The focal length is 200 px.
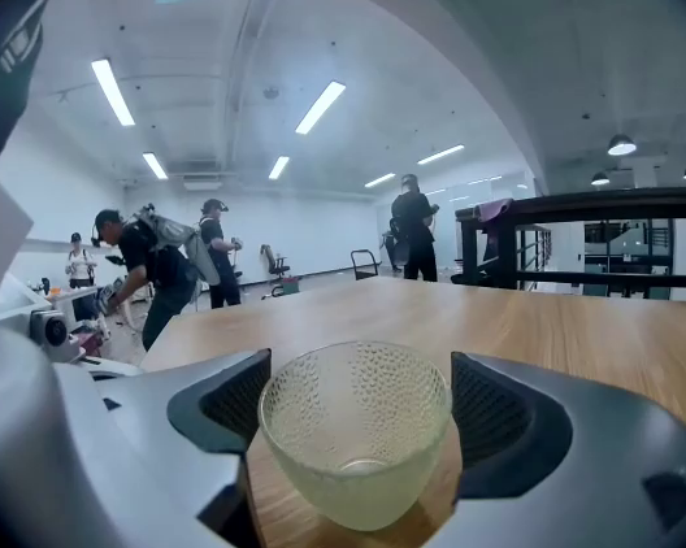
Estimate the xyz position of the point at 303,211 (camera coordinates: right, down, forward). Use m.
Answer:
(-1.260, -1.964, 5.899)

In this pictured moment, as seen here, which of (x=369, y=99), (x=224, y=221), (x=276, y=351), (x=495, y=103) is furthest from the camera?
(x=224, y=221)

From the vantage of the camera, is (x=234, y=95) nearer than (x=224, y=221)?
Yes

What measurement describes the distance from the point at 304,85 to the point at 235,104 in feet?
3.965

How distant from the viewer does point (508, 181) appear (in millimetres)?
3440

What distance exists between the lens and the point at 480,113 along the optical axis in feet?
9.173

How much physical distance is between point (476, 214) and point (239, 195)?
615.8 centimetres

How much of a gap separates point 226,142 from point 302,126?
7.125ft

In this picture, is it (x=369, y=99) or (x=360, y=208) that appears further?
(x=360, y=208)

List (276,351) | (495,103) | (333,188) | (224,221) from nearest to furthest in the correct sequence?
(276,351) → (495,103) → (224,221) → (333,188)

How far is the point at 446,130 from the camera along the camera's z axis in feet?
12.153

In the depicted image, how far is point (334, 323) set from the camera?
16.72 inches

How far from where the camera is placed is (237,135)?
3.338 m

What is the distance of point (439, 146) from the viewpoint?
13.752 ft

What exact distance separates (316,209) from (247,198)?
2.132 m

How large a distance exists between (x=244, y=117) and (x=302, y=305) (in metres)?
4.190

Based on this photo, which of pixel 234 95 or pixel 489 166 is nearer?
pixel 234 95

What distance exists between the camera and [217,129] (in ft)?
9.617

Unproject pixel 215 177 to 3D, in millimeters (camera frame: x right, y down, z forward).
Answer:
(-3486, -2533, 4426)

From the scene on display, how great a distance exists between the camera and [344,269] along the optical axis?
6.462 meters

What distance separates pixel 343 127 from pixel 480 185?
12.009 feet

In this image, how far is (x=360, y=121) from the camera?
347.3 centimetres

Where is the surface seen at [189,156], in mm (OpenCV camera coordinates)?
(-3785, -2749, 3604)
